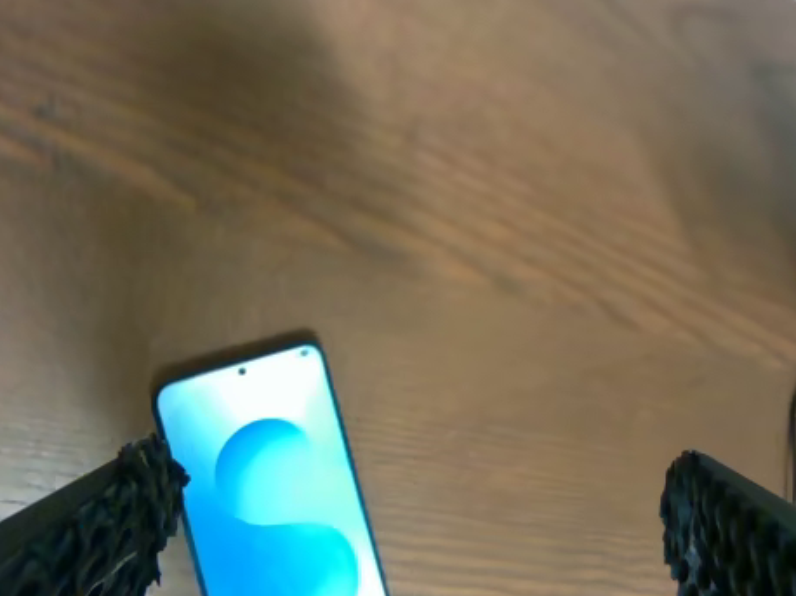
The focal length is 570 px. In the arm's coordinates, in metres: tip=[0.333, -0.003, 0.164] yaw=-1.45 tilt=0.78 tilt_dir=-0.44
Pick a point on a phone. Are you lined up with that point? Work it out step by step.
Phone: pixel (249, 421)
Spot straight below the gripper: (238, 424)
Error right in the picture: about 0.005 m
Error up in the picture: about 0.001 m
Picture right, in the arm's axes = (cos(yaw), sin(yaw)) = (cos(-1.45), sin(-1.45)) = (0.121, -0.993)
Picture up, in the arm's axes = (-sin(yaw), cos(yaw)) = (0.993, 0.121)
Move = error right * picture right + error up * picture up = 0.005 * (0.121, -0.993) + 0.001 * (0.993, 0.121) = (0.002, -0.005) m
New position = tip + move = (0.333, -0.003) + (0.002, -0.005) = (0.335, -0.008) m
Distance to move = sqrt(0.002^2 + (-0.005)^2) = 0.005 m
Lined up (within 0.02 m)? 0.005 < 0.02, so yes
